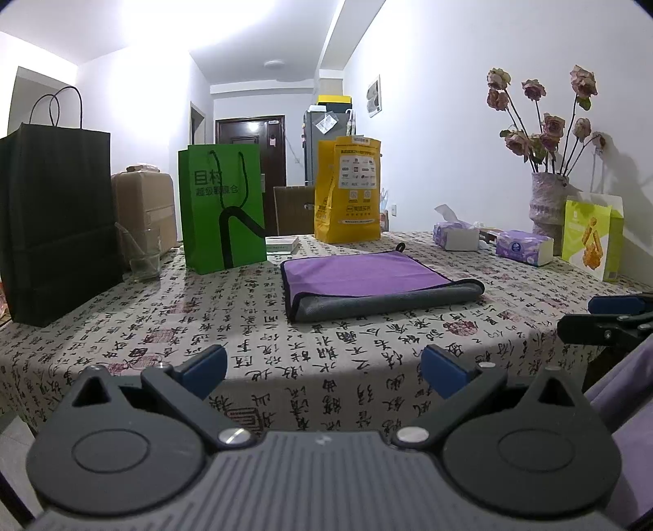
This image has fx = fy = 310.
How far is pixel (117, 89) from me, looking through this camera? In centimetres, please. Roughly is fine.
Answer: Approximately 227 centimetres.
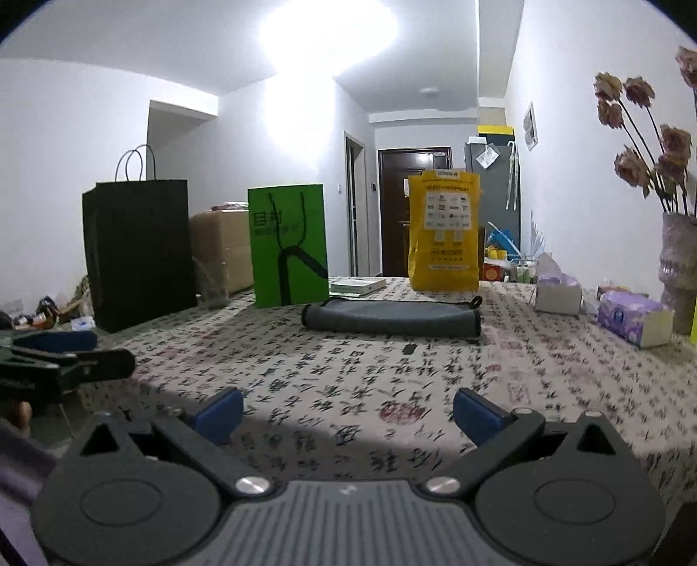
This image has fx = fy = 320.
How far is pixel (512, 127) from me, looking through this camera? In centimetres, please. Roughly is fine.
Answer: Approximately 274 centimetres.
